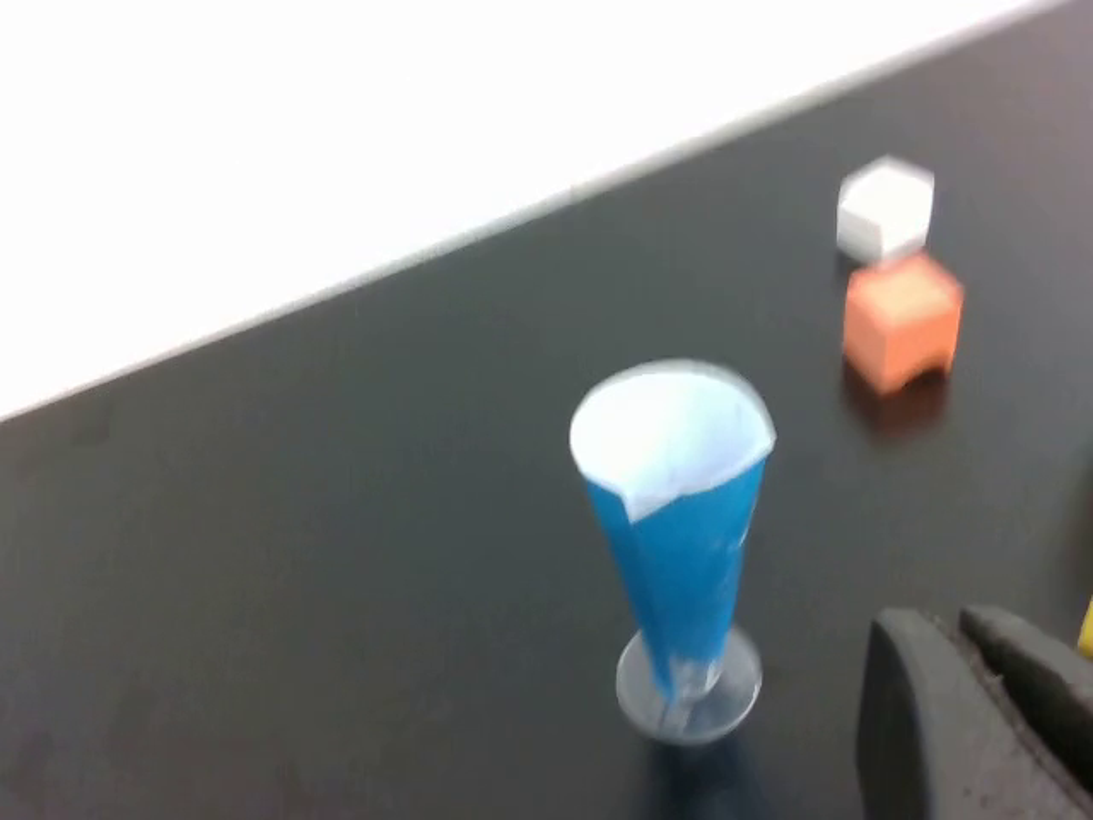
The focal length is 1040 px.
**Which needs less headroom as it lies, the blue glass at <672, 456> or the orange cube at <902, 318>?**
It's the orange cube.

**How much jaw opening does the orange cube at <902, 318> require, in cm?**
Around 5.7 cm across.

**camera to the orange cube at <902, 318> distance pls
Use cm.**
Somewhere near 48.6 cm.

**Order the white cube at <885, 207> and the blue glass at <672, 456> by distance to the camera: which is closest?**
The blue glass is closer.

